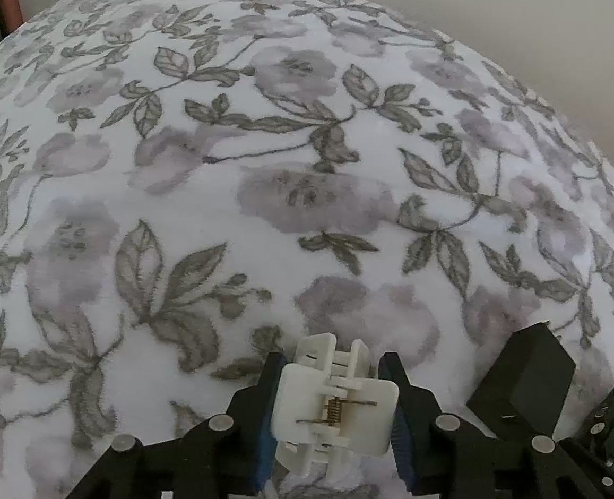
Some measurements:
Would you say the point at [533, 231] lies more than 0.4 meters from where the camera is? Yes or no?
No
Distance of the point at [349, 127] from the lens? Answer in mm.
Roughly 190 millimeters
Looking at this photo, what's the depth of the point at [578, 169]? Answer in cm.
Roughly 22.0 centimeters
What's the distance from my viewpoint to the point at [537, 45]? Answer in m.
Roughly 0.243 meters
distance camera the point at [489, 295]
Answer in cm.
Roughly 15.4 centimeters
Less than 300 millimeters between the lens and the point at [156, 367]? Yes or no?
Yes
